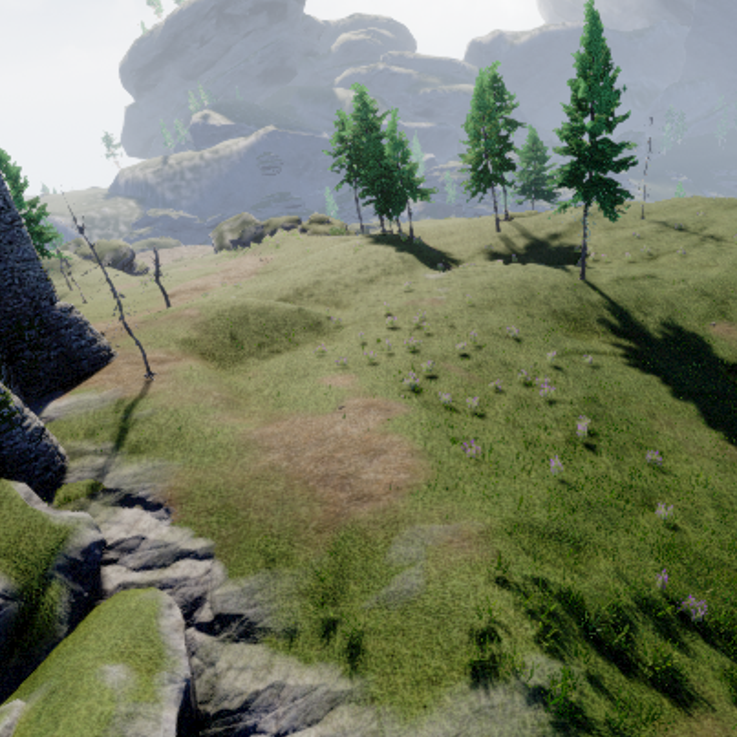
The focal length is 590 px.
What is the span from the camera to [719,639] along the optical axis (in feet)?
48.1

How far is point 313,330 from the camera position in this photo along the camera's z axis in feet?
110

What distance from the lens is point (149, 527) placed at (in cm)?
1898

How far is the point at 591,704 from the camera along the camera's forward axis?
36.9ft

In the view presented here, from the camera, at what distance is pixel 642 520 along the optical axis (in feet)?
59.4

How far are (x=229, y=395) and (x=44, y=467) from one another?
25.5ft

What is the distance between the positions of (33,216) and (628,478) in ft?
141

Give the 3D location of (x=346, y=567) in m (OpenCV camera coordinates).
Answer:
(-0.57, 5.44, 16.10)

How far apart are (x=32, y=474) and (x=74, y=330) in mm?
10477

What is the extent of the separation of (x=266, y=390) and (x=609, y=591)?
17.4m

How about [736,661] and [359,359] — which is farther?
[359,359]

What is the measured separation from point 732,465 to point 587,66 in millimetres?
21547

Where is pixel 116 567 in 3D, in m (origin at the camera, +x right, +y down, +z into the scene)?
(-7.55, 5.98, 17.89)

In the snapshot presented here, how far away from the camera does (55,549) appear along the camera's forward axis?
1699cm

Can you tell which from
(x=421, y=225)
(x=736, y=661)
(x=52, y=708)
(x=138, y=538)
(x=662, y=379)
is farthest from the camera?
(x=421, y=225)

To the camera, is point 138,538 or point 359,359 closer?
point 138,538

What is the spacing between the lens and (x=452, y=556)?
1510cm

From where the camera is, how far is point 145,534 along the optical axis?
1877 cm

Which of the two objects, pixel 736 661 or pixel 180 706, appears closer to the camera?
pixel 180 706

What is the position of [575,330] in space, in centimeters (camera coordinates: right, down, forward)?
(1154, -215, 3222)

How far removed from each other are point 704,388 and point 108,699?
2590 centimetres

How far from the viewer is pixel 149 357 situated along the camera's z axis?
97.0 feet

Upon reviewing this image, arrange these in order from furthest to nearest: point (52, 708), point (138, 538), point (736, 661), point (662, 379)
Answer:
1. point (662, 379)
2. point (138, 538)
3. point (736, 661)
4. point (52, 708)
